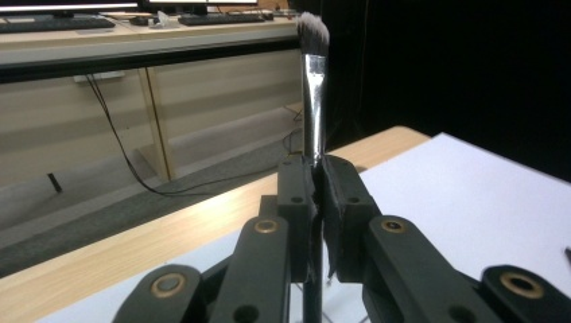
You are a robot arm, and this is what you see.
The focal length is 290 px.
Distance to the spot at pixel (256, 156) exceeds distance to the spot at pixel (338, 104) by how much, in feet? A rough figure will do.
1 foot.
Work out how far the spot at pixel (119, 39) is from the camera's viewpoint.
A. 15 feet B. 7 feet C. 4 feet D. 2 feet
C
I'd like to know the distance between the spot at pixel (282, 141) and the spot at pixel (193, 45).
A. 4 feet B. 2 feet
A
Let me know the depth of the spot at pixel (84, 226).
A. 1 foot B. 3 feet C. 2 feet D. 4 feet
D
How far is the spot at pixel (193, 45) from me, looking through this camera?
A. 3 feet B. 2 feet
A
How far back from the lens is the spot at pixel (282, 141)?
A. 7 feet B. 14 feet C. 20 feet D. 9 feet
A
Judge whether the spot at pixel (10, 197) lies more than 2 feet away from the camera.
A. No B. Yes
B
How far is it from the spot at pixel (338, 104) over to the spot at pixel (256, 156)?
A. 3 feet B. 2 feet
B
